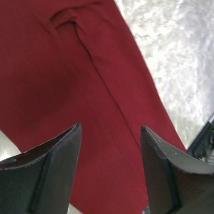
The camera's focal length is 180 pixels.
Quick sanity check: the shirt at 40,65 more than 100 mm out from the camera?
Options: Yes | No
Yes
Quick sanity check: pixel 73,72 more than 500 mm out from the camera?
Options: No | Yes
No
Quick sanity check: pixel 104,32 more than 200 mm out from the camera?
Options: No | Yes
Yes
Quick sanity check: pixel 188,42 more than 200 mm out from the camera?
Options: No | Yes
Yes
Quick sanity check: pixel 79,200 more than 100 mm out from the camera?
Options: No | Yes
Yes
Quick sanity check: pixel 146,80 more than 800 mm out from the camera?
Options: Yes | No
No
